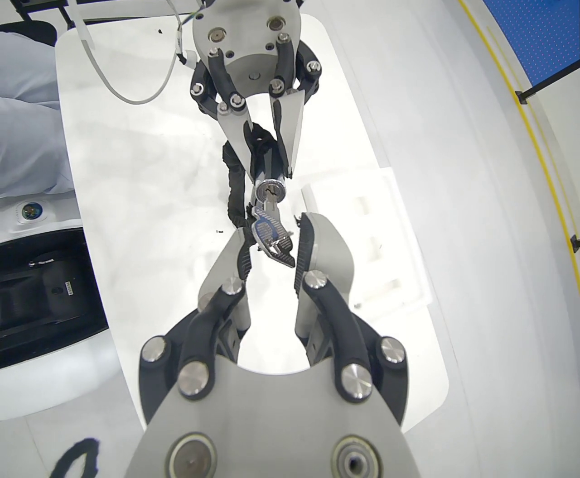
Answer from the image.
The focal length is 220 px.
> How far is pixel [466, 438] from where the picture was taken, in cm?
112.9 cm
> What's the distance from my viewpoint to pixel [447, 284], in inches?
49.3 in
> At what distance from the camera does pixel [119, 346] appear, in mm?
330 mm
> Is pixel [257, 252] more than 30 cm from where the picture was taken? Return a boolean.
true
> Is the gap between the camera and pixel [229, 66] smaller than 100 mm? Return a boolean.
false
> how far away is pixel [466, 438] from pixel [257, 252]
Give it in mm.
1870 mm
